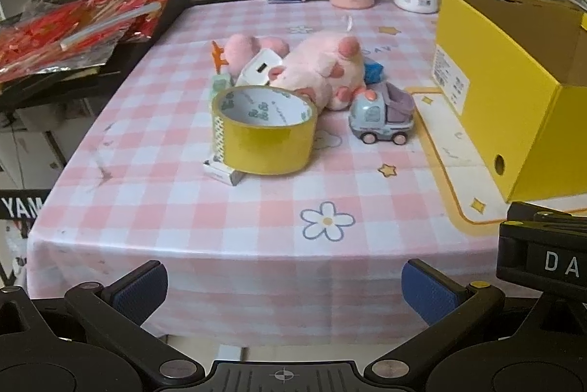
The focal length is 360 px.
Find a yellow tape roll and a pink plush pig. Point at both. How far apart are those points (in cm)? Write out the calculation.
Yellow tape roll: pixel (264, 130), depth ≈ 27.9 cm
Pink plush pig: pixel (314, 69), depth ≈ 34.0 cm
Offset across the image ≈ 8.1 cm
Depth offset = 34.0 − 27.9 = 6.1 cm
Total distance = √(offset across the image² + depth offset²) = √(8.1² + 6.1²) = 10.1 cm
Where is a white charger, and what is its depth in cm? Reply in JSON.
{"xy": [258, 67], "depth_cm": 36.0}
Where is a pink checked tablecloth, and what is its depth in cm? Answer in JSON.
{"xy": [187, 210], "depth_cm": 29.2}
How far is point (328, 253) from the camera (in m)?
0.255
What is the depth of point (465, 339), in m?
0.071
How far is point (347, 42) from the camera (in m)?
0.331
